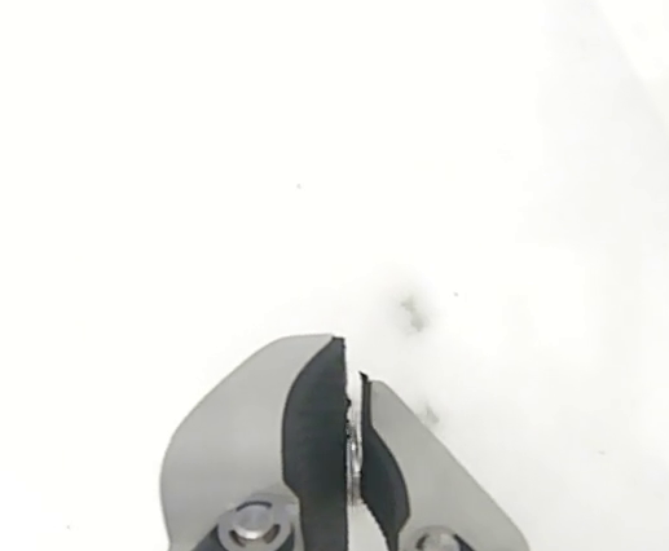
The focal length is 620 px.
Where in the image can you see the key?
[357, 467]

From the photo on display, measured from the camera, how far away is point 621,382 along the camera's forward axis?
0.491 feet

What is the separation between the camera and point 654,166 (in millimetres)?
160

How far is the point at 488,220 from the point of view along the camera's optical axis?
163 millimetres

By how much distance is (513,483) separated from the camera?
0.15m

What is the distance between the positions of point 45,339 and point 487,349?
0.400 ft

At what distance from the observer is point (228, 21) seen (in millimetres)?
186

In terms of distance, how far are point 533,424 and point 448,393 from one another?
0.02 meters

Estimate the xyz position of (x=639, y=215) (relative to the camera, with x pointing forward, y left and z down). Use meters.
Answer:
(0.158, -0.078, -0.016)

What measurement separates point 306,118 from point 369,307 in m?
0.05

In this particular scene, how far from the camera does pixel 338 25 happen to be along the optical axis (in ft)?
0.59

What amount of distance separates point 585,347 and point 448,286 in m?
0.04

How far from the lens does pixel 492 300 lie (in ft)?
0.52

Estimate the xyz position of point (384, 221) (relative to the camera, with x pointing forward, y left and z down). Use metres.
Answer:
(0.168, -0.013, -0.014)

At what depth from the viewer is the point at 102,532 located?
0.16 metres
